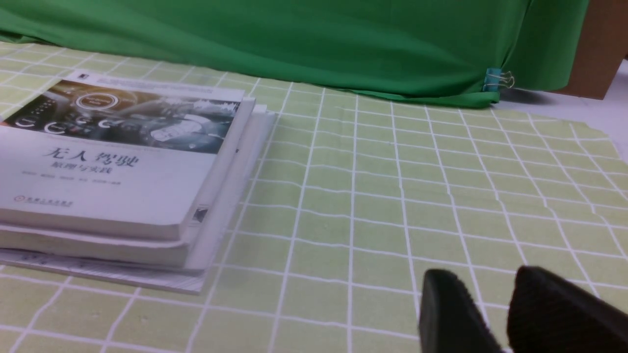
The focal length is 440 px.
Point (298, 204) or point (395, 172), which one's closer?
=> Should be point (298, 204).
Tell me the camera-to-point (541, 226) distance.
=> Approximately 0.399 m.
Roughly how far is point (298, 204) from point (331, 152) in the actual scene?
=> My estimate is 0.105 m.
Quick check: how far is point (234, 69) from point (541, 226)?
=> Close to 0.460 m.
